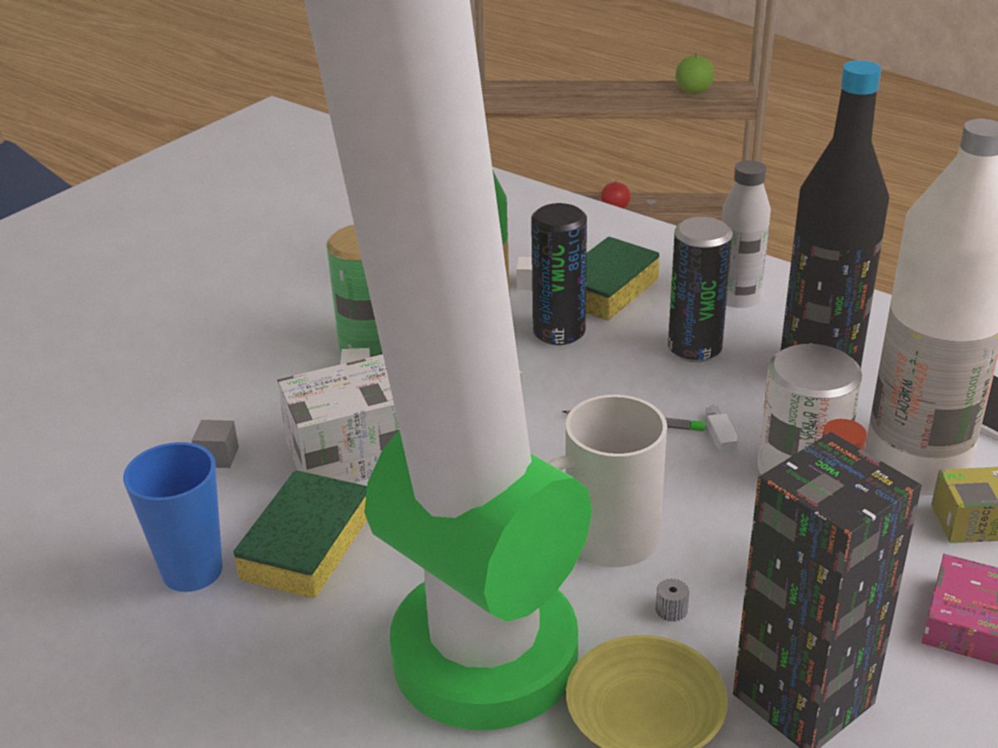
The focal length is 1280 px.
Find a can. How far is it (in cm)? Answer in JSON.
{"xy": [559, 273], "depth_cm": 120.8}
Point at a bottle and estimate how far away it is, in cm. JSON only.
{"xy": [839, 228], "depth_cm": 108.7}
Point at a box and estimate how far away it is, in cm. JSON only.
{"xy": [822, 588], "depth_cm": 77.4}
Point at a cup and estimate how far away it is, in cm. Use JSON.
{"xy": [179, 518], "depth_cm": 94.2}
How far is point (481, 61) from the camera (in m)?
2.736
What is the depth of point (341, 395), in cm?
107.9
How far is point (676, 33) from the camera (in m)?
4.468
